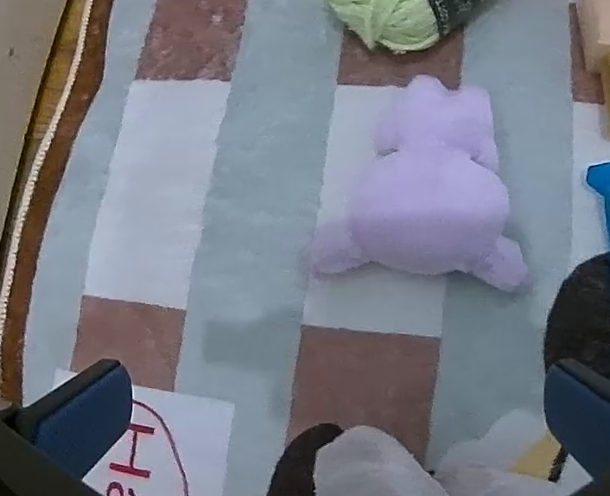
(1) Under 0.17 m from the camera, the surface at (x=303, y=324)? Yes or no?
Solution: no
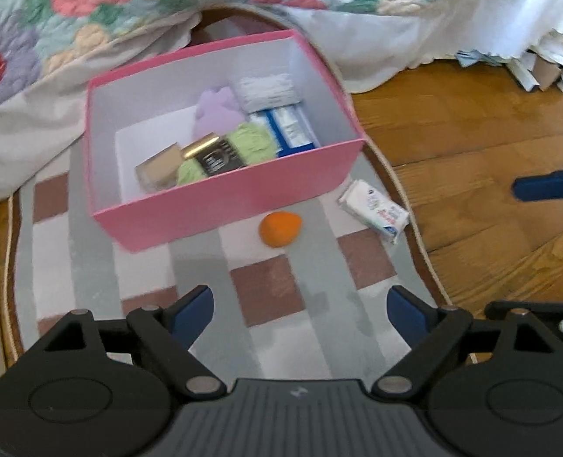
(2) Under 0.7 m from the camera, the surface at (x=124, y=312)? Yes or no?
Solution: yes
